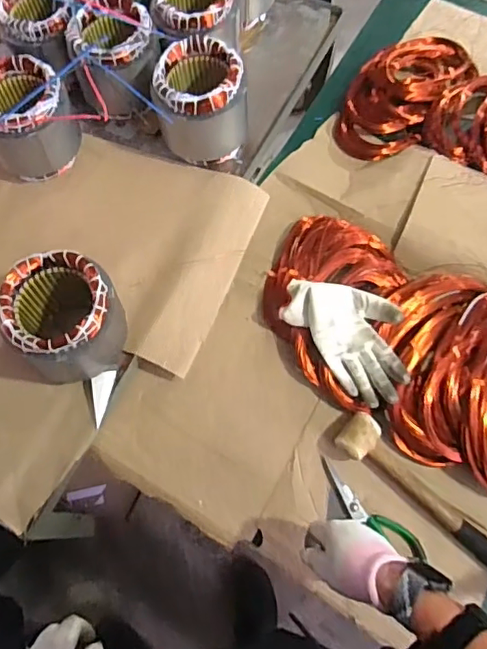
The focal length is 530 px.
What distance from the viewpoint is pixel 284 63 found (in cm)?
103.7

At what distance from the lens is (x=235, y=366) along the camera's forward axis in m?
0.852

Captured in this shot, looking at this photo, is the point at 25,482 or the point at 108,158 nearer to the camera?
the point at 25,482

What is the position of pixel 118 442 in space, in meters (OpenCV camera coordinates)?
(-0.189, 0.174, 0.800)

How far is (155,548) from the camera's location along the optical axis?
148.0 cm

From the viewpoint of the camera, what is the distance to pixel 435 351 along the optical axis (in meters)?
0.825

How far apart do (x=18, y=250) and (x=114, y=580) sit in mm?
997

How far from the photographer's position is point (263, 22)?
1.077 metres

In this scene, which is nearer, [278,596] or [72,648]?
[72,648]

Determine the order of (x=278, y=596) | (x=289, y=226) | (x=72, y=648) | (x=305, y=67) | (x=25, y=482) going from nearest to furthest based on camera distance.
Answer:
1. (x=72, y=648)
2. (x=25, y=482)
3. (x=289, y=226)
4. (x=305, y=67)
5. (x=278, y=596)

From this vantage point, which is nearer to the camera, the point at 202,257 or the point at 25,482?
the point at 25,482

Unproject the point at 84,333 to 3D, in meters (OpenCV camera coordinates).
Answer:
(-0.202, 0.010, 0.662)

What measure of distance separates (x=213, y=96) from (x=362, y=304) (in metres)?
0.394

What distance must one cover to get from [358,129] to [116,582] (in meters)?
1.285

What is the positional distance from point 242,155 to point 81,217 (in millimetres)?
314

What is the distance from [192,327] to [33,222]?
1.148 ft

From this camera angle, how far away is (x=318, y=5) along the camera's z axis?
110.0 centimetres

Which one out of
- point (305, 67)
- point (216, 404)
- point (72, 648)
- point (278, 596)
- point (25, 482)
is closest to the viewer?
point (72, 648)

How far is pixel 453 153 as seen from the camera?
1.009m

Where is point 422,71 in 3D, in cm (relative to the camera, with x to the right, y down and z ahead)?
(36.8, -52.5, 109.8)

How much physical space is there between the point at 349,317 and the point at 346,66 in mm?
631

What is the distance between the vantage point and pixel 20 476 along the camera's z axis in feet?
2.464

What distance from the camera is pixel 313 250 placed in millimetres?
877
